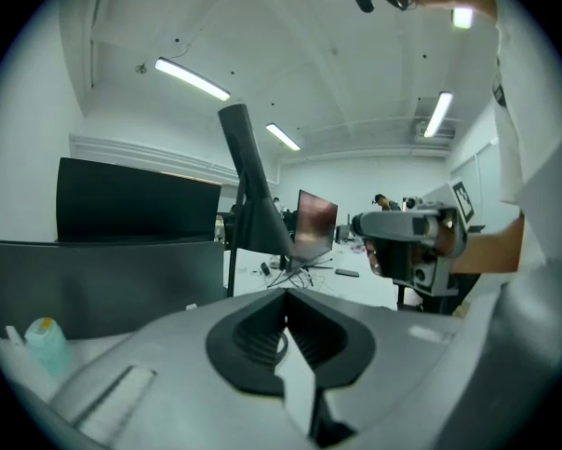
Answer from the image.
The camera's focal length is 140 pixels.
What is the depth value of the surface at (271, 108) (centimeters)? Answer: 275.1 centimeters
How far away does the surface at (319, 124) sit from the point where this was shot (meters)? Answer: 3.141 meters
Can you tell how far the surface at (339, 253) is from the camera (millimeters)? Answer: 1370 millimeters
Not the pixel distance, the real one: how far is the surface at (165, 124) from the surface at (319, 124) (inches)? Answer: 141.7 inches
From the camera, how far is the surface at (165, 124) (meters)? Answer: 1.960 meters
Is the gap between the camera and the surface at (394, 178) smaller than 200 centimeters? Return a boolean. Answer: False
